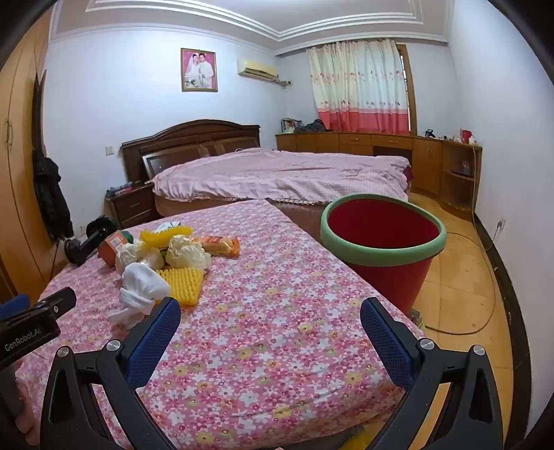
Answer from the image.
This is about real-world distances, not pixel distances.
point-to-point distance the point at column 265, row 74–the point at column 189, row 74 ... 1.39 m
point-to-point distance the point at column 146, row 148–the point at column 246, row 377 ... 2.35 m
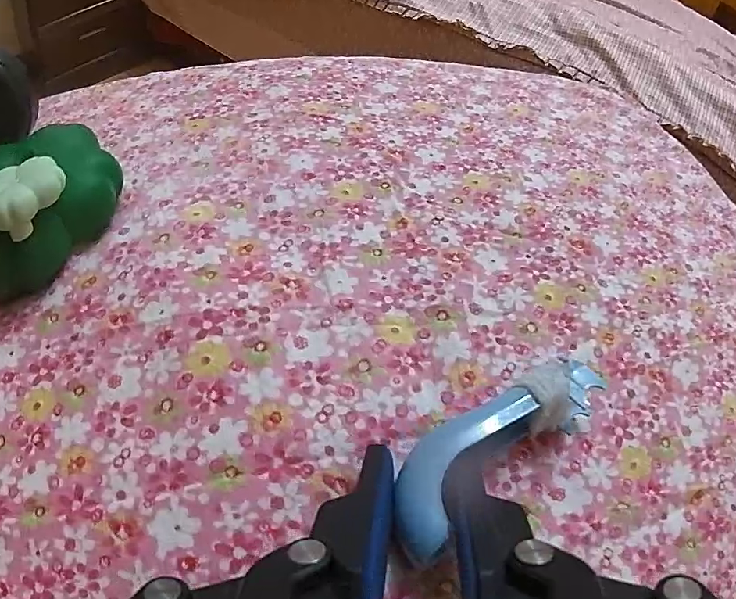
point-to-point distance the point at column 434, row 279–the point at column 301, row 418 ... 0.07 m
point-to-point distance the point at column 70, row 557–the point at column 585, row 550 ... 0.14 m
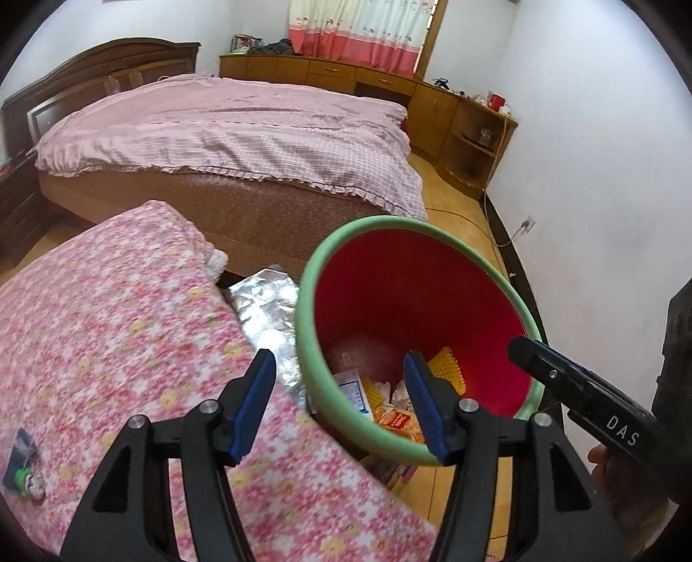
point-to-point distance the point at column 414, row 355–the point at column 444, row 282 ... 0.23 m
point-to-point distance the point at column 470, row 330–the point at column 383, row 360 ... 0.16 m
